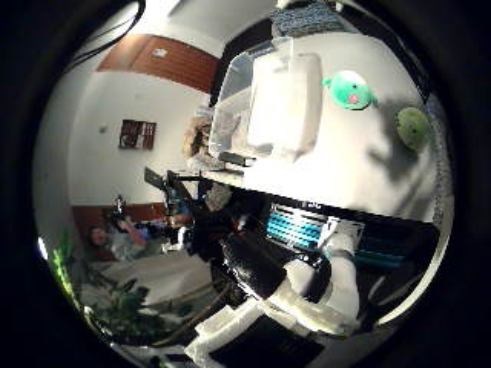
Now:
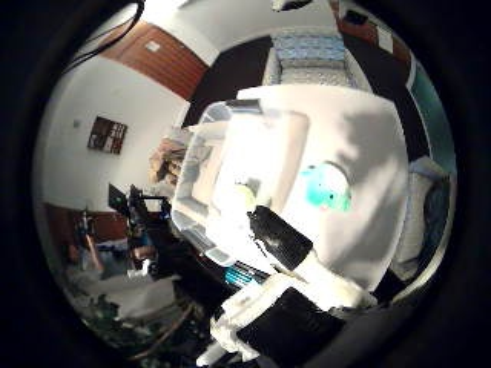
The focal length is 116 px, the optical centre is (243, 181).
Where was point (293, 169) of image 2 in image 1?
[319, 89]
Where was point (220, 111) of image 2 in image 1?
[243, 60]
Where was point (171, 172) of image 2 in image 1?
[204, 144]
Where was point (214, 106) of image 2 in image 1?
[236, 58]
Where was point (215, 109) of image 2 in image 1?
[238, 60]
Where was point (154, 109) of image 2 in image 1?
[178, 105]
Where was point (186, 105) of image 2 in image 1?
[207, 97]
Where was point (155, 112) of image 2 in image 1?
[180, 108]
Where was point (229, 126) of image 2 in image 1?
[253, 74]
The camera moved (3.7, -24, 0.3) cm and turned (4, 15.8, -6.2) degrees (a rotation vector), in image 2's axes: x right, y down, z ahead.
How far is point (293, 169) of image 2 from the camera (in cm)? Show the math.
In image 1: (319, 89)
Lens distortion: too large to triangulate
Depth ~ 38.1 cm
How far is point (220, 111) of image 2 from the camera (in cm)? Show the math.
In image 1: (243, 60)
Lens distortion: too large to triangulate
Depth ~ 36.8 cm
